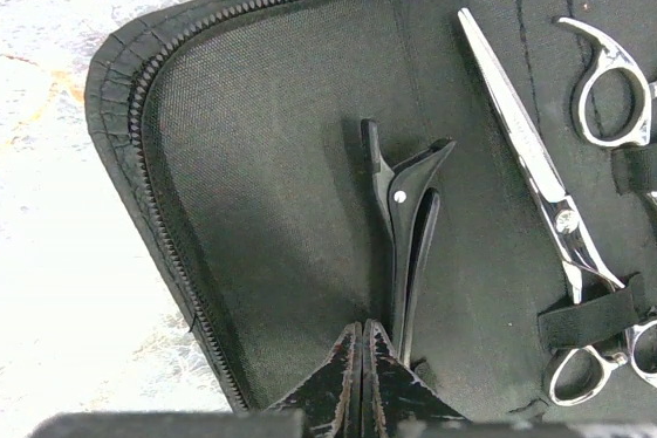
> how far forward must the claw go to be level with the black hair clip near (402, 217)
2.0 cm
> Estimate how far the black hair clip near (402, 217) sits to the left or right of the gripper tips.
right by 1.2 cm
